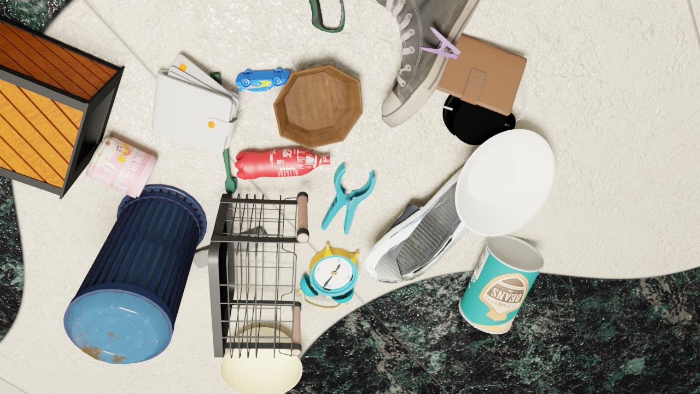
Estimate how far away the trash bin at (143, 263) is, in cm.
71.0
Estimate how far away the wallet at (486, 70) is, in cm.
69.3
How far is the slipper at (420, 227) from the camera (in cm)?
82.6
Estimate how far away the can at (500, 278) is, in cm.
88.2
